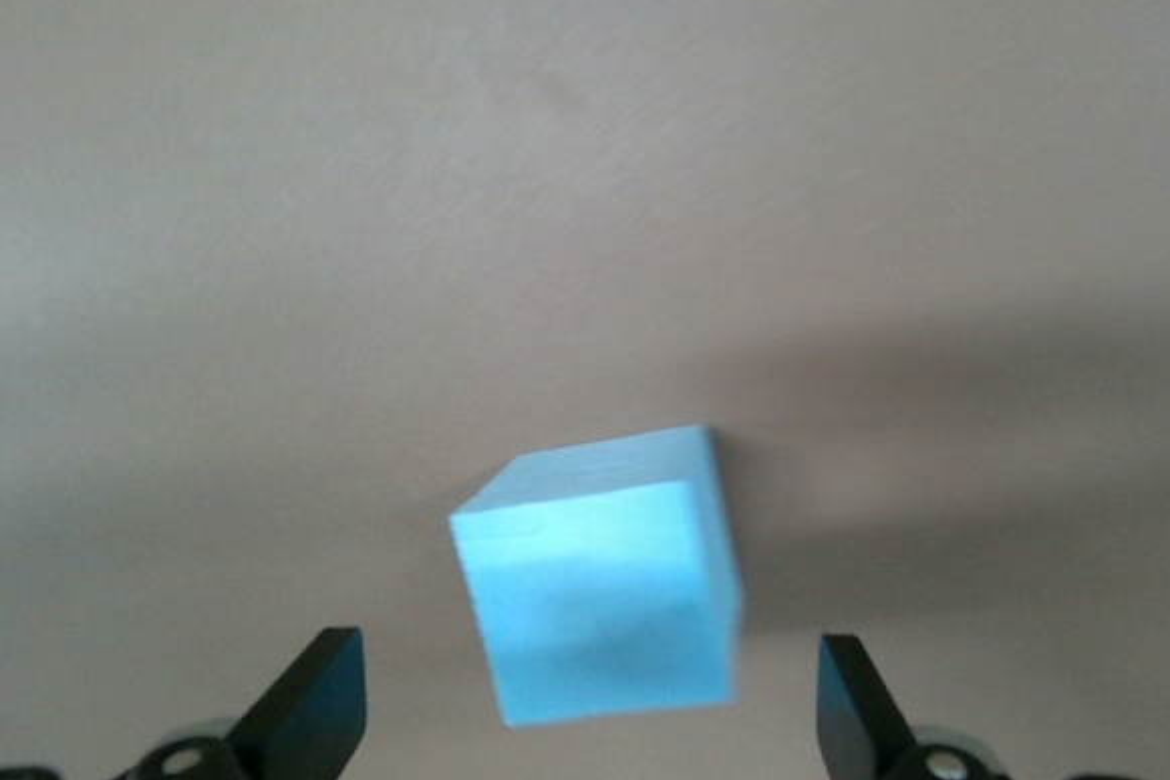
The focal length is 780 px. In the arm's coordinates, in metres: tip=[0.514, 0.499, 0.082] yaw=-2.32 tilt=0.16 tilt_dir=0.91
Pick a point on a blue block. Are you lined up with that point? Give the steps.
Blue block: at (593, 545)
Spot straight below the gripper: (620, 600)
Gap right in the picture ≈ -0.007 m
Gap up in the picture ≈ 0.014 m
Picture right, in the arm's axes = (cos(yaw), sin(yaw)) = (cos(-2.32), sin(-2.32)) = (-0.681, -0.732)
Picture up, in the arm's axes = (-sin(yaw), cos(yaw)) = (0.732, -0.681)
Move = gap right · picture right + gap up · picture up = -0.007 · (-0.681, -0.732) + 0.014 · (0.732, -0.681) = (0.015, -0.004) m
Goal = tip + move = (0.514, 0.499) + (0.015, -0.004) = (0.529, 0.495) m
Distance to move = √(0.015² + (-0.004)²) = 0.016 m
Lined up (within 0.02 m)? 0.016 < 0.02, so yes
